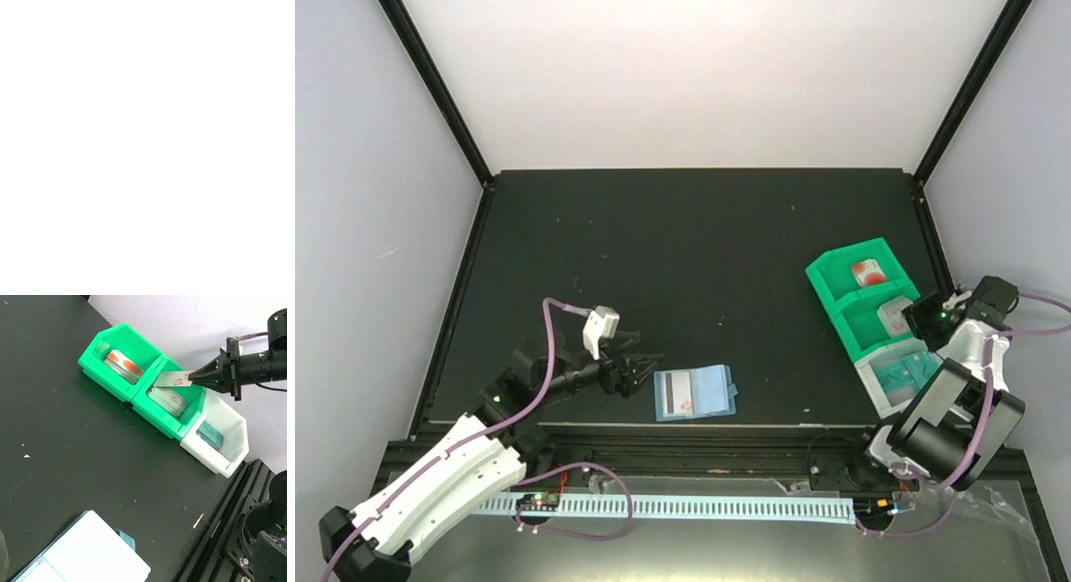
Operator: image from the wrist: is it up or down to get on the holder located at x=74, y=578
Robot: Down.
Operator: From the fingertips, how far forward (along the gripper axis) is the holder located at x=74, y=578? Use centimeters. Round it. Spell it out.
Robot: Eleven centimetres.
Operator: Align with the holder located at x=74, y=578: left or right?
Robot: Left.
